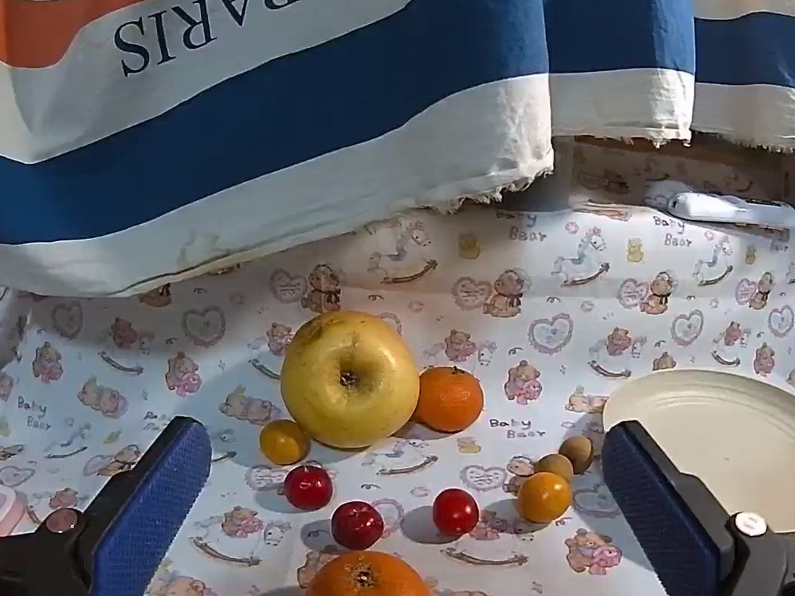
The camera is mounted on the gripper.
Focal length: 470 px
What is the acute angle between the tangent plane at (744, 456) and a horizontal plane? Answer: About 2 degrees.
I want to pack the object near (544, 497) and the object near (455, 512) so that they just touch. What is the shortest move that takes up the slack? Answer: About 0.022 meters.
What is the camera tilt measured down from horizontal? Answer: About 18 degrees.
